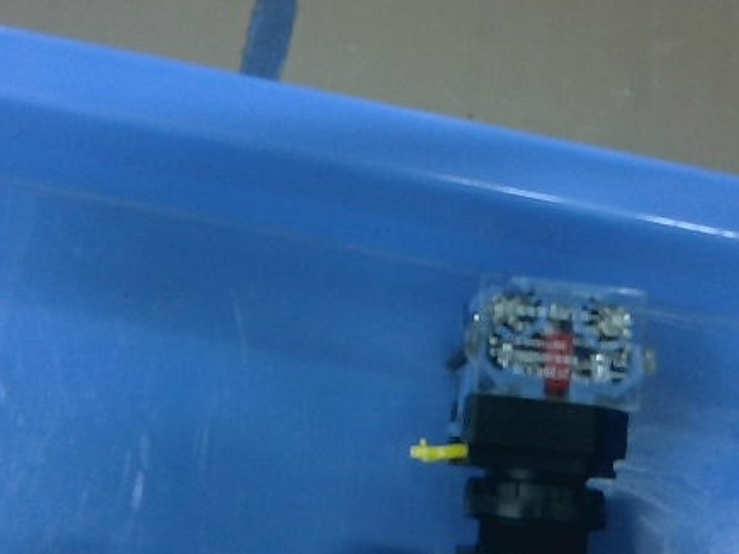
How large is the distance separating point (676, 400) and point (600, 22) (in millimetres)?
94

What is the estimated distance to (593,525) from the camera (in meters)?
0.146

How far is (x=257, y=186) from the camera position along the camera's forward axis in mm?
168

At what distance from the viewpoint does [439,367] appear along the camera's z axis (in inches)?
6.98

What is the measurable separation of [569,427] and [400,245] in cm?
5.6

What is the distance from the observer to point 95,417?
0.568 feet

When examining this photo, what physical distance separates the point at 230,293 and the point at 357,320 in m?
0.029

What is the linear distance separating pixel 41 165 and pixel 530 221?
106 millimetres

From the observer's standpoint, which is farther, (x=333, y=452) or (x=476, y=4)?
(x=476, y=4)

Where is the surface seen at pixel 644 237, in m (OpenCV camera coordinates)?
(0.056, -0.008, 0.159)

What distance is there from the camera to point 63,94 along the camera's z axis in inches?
6.16

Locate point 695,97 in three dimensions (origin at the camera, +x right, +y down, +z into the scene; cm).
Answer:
(8.1, -4.4, 19.4)

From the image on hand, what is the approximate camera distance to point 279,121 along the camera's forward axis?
0.156 meters

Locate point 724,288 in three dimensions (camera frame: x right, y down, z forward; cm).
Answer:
(7.7, 0.2, 16.9)

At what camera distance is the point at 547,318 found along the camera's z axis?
15.2 centimetres

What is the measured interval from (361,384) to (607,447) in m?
0.056

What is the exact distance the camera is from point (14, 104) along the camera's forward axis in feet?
0.519

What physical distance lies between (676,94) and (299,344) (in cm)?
11.1

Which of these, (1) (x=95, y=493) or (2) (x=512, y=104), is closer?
(1) (x=95, y=493)

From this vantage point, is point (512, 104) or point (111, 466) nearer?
point (111, 466)

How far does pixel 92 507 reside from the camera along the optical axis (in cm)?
16.9
